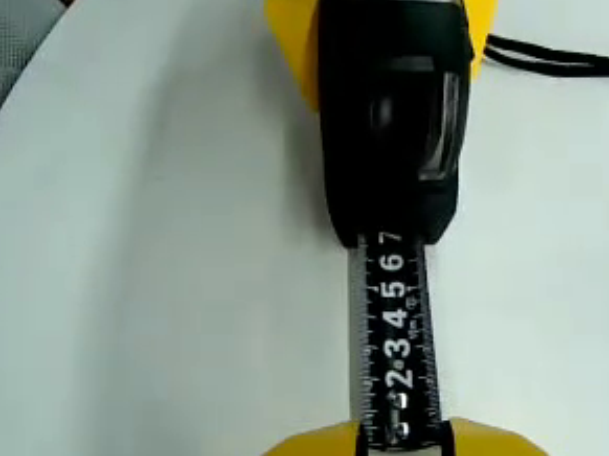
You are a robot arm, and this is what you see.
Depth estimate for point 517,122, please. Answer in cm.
17.9
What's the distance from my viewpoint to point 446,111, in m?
0.112
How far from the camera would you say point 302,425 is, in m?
0.132
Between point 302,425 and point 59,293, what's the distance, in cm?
11.5
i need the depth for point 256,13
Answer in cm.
24.6
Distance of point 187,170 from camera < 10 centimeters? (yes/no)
No.
